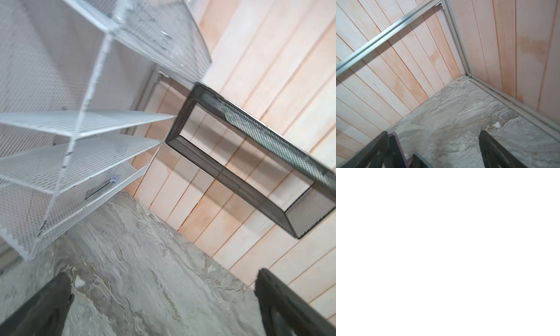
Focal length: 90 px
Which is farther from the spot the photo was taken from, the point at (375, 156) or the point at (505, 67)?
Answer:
The point at (505, 67)
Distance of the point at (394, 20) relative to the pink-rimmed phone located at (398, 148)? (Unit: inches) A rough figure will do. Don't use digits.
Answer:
Eighteen inches
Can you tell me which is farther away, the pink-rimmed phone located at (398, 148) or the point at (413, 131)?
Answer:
The point at (413, 131)
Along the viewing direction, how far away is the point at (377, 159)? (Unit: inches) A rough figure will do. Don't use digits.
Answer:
Three inches
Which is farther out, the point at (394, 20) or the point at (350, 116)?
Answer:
The point at (350, 116)
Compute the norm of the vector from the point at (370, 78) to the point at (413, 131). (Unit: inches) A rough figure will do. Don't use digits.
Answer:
Thirteen inches
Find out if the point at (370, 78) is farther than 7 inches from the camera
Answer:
Yes
